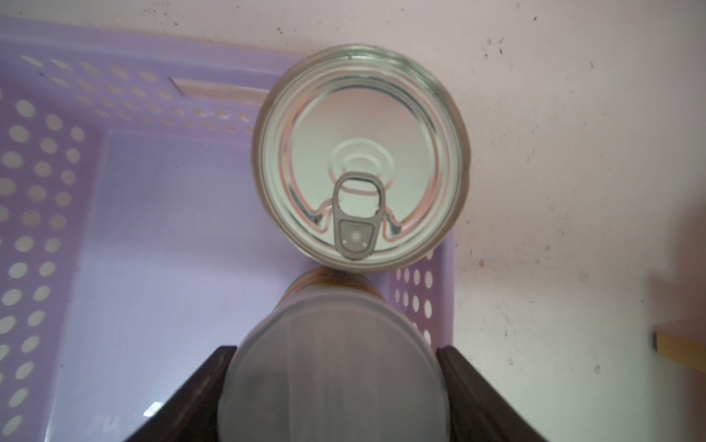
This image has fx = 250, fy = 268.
Q1. the small can at pixel (361,148) how wide
A1. Approx. 9.0 cm.

Q2. checking depth order, the lilac basket at pixel (148,258) or the small can at pixel (361,148) nearer the camera?
A2. The small can.

